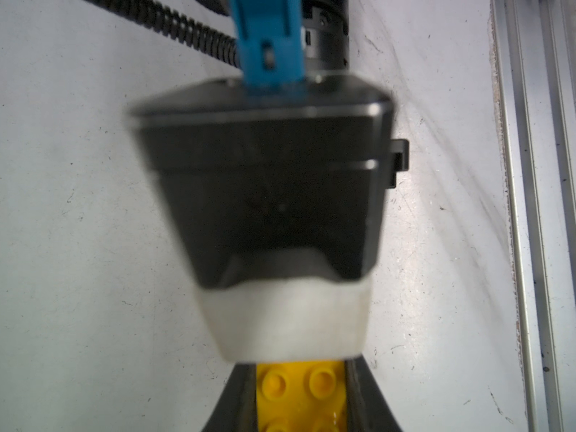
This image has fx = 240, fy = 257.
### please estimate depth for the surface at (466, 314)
0.167 meters

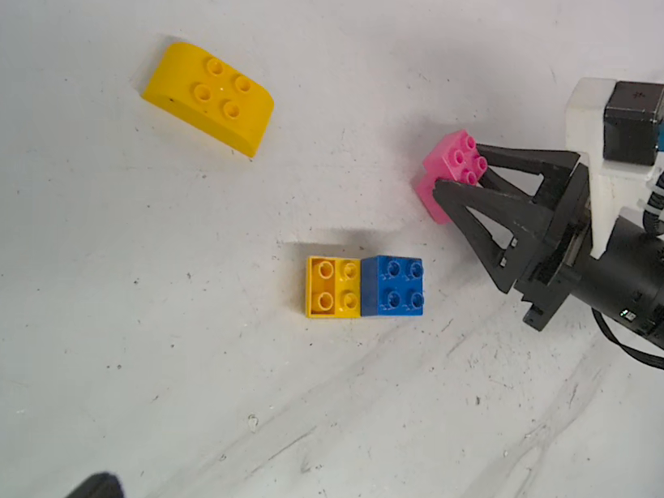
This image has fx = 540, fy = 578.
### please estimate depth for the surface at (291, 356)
0.319 meters

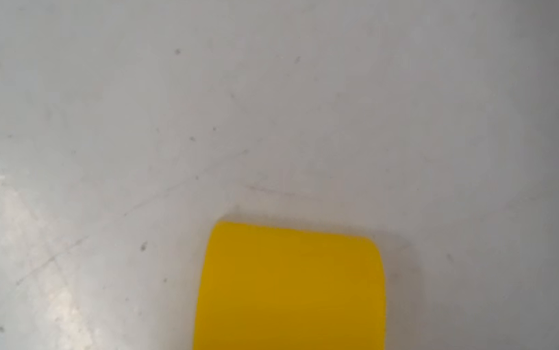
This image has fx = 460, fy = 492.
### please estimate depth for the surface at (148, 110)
0.087 meters

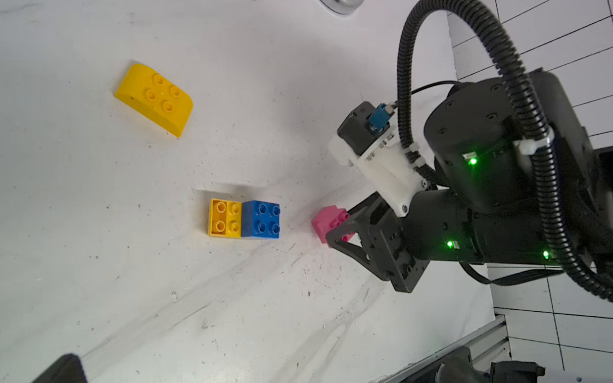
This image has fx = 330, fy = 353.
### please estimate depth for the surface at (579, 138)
0.203 meters

